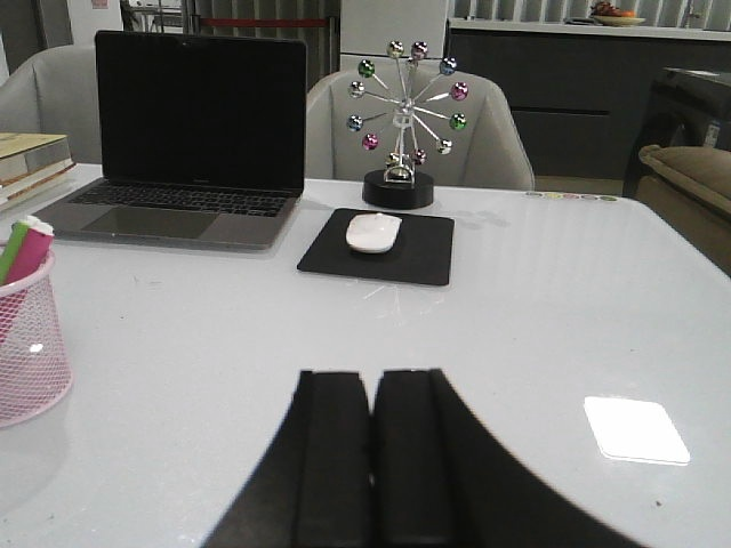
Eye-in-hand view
80cm — is the surface at (666, 123) closer than that to the camera? (yes/no)
no
Say the depth of the surface at (673, 434). In centimetres, please.
38.8cm
Find the distance between the surface at (689, 51) and the camera. In centimetres, please.
311.3cm
